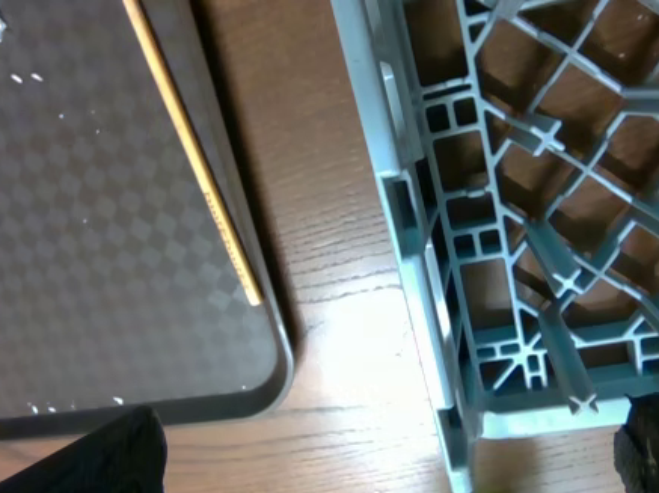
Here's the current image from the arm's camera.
Query: Viewing the camera frame through a mirror by mistake, on which side of the gripper would the wooden stick at (195, 148) seem to be, right or left?
Result: Right.
Query: With the least rotation, the arm should get the black tray at (80, 318) off the edge of the image. Should the camera yaw right or left?
Result: Right.
